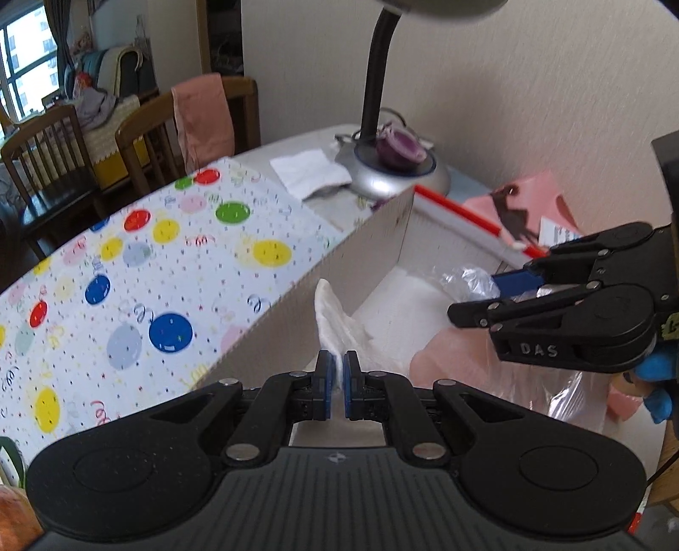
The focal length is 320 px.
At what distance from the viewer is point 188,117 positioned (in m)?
0.74

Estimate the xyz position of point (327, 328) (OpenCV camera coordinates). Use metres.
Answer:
(-0.005, 0.024, 0.166)

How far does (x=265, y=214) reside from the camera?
396 millimetres

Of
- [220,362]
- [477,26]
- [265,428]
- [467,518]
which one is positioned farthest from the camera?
[477,26]

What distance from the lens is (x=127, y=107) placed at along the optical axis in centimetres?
120.5

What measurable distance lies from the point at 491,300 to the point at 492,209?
0.878 ft

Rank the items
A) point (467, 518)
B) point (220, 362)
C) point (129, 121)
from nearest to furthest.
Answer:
point (467, 518), point (220, 362), point (129, 121)

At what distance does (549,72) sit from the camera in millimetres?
320

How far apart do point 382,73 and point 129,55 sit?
1.66m

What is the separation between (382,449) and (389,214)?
0.22m

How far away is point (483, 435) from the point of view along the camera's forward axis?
0.201 feet

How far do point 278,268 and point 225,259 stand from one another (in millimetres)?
64

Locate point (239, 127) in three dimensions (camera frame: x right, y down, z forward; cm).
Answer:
(-32.3, -51.1, 93.0)

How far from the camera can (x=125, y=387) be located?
0.795ft

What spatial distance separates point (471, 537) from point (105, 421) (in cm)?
31.4

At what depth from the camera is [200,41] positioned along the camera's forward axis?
1341 mm

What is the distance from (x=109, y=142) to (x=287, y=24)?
4.074ft

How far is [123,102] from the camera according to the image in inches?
46.45

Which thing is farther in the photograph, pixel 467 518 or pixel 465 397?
pixel 465 397

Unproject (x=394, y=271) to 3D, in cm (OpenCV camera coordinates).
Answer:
(6.2, -1.2, 34.5)

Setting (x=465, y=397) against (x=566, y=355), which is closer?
(x=465, y=397)

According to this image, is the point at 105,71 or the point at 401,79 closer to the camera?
the point at 401,79

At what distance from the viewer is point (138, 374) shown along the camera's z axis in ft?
0.83
